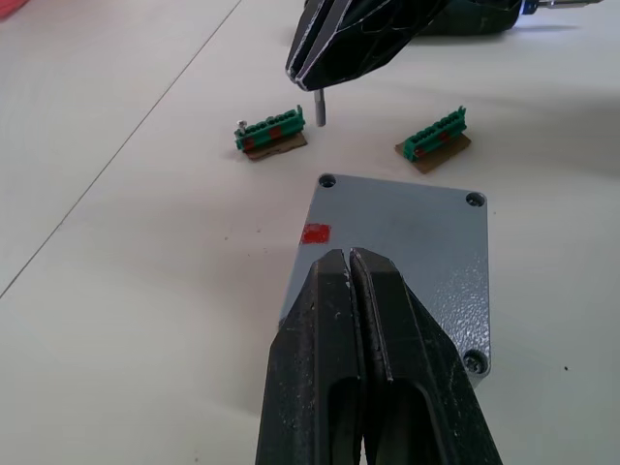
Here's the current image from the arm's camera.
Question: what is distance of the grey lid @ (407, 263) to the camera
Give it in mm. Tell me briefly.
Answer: The depth of the grey lid @ (407, 263) is 145mm.

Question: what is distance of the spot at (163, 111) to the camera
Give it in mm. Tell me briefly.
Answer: The depth of the spot at (163, 111) is 310mm.

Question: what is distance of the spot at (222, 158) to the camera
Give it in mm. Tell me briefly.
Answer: The depth of the spot at (222, 158) is 274mm.

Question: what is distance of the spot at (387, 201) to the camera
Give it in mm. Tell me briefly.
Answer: The depth of the spot at (387, 201) is 163mm.

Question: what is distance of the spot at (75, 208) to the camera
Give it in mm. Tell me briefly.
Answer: The depth of the spot at (75, 208) is 256mm.

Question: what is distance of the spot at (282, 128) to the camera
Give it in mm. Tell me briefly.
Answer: The depth of the spot at (282, 128) is 258mm.

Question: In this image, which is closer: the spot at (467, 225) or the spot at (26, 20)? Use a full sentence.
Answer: Between the spot at (26, 20) and the spot at (467, 225), the nearer to the camera turns out to be the spot at (467, 225).

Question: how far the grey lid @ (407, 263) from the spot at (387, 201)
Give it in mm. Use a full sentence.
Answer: The distance from the grey lid @ (407, 263) to the spot at (387, 201) is 31mm.

